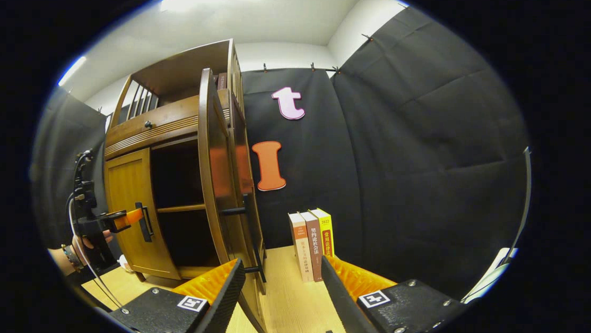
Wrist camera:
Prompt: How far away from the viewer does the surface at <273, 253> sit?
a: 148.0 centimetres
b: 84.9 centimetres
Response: b: 84.9 centimetres

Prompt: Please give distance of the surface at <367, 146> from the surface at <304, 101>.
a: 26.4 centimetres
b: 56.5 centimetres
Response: b: 56.5 centimetres

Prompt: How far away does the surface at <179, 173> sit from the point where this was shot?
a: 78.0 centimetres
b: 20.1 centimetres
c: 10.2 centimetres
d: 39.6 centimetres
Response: a: 78.0 centimetres

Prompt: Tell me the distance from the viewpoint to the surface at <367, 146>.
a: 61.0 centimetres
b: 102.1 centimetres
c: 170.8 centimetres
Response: b: 102.1 centimetres

